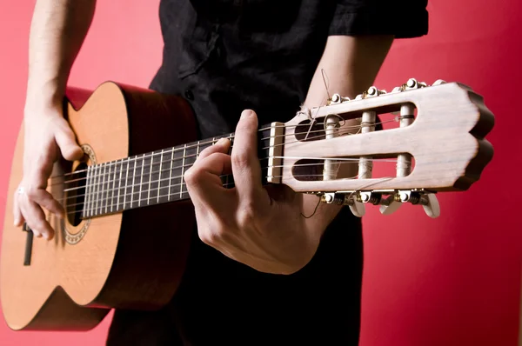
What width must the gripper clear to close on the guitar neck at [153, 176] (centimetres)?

5.6 centimetres.

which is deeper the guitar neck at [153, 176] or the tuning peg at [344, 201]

The guitar neck.

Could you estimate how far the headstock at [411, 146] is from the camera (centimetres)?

70.0 centimetres.

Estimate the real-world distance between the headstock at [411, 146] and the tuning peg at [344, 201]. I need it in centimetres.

7.8 centimetres.

